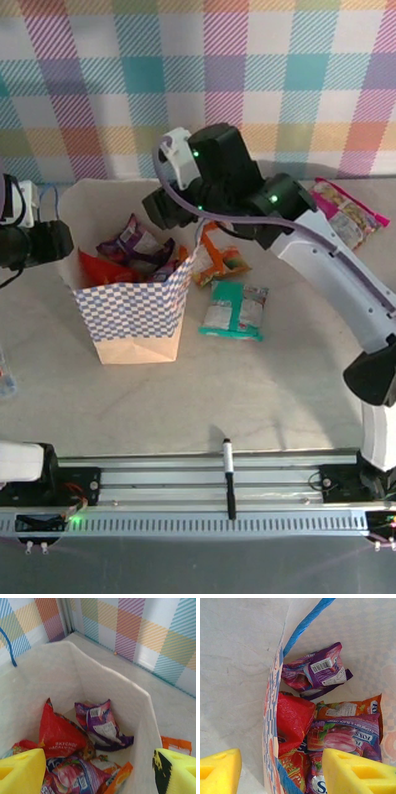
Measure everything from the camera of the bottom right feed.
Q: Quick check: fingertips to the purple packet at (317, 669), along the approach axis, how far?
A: 20.4 cm
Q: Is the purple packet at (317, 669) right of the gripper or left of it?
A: right
